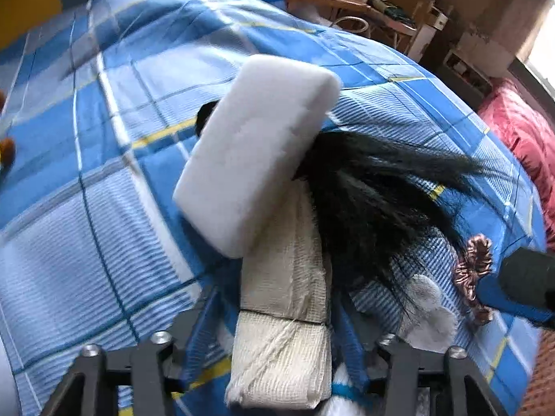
is the beige cloth seen at (281, 362) thinner than 0.07 meters across
Write 1 for yes and 0 for no.
Answer:
1
Quick check: how far is the blue checked bedcover seen at (88, 251) from the white sponge block seen at (261, 129)? Use a full sentence.
Answer:
The actual distance between the blue checked bedcover seen at (88, 251) and the white sponge block seen at (261, 129) is close to 0.119 meters.
